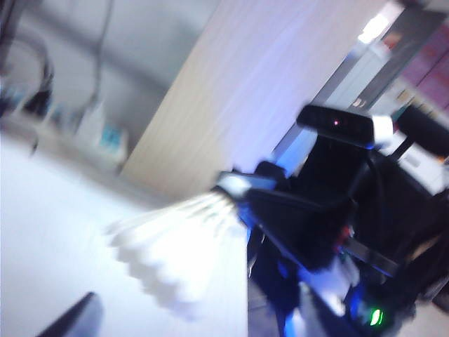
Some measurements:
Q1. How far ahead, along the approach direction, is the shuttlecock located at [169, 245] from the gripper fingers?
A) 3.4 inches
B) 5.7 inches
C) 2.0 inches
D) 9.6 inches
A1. C)

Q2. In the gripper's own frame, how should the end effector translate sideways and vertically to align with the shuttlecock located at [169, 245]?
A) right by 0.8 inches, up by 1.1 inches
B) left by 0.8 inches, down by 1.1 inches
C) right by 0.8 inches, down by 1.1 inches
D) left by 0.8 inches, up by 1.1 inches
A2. B)

